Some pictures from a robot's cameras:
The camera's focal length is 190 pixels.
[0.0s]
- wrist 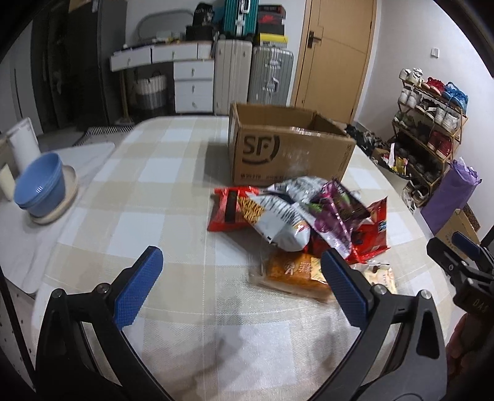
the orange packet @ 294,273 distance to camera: 17.8 cm
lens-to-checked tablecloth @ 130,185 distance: 27.5 cm
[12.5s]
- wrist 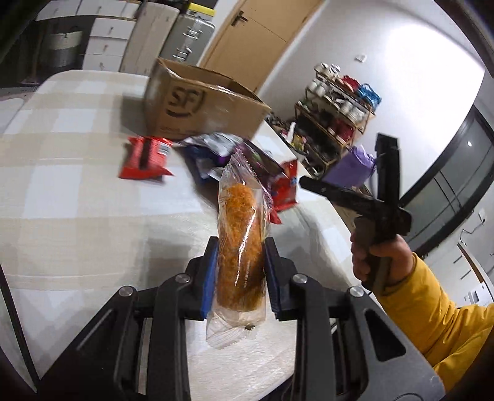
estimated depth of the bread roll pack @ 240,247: 9.8 cm
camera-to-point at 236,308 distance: 8.6 cm
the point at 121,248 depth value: 13.3 cm
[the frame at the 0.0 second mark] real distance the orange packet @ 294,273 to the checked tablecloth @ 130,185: 27.4 cm
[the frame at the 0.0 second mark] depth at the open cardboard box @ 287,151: 27.7 cm
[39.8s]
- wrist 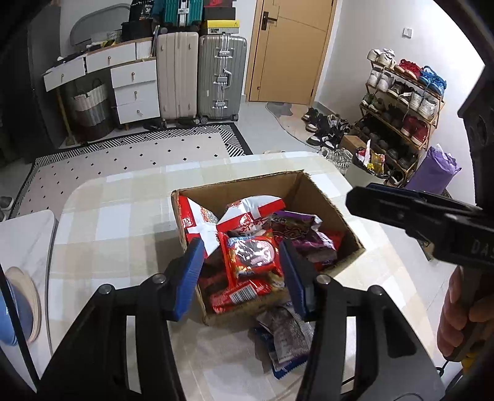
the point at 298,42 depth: 180.3 cm
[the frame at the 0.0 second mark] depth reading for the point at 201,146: 38.3 cm
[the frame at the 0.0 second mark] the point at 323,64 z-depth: 182.2 cm
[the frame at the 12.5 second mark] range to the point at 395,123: 143.8 cm
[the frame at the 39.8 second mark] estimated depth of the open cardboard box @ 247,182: 26.1 cm
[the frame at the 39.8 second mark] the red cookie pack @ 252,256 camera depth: 19.8 cm
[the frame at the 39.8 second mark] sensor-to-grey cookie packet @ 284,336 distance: 18.2 cm
